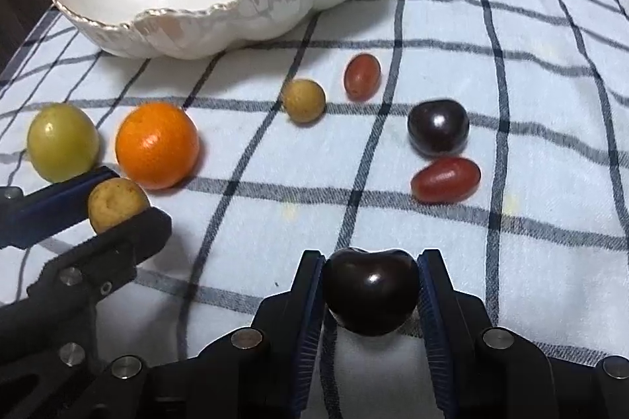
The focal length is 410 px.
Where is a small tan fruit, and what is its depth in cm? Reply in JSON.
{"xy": [304, 100], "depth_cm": 19.9}
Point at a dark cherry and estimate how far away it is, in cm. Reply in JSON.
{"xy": [369, 292], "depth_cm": 10.7}
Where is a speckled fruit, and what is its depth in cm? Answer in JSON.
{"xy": [119, 204], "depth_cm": 12.6}
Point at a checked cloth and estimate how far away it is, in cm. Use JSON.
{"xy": [563, 92], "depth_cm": 20.2}
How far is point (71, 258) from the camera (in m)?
0.10
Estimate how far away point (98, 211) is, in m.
0.12
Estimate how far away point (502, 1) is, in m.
0.26
